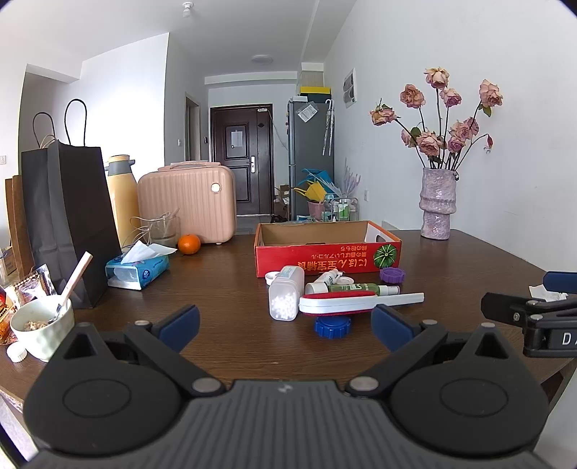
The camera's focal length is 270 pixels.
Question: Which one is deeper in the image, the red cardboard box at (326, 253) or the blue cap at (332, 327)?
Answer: the red cardboard box

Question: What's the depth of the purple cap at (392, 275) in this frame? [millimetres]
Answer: 525 millimetres

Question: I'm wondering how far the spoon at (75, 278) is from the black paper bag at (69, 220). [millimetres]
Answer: 124 millimetres

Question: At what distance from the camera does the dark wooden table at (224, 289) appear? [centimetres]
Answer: 52.6 centimetres

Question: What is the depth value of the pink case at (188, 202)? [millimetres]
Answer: 754 millimetres

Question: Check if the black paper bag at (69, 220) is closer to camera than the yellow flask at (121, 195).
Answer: yep

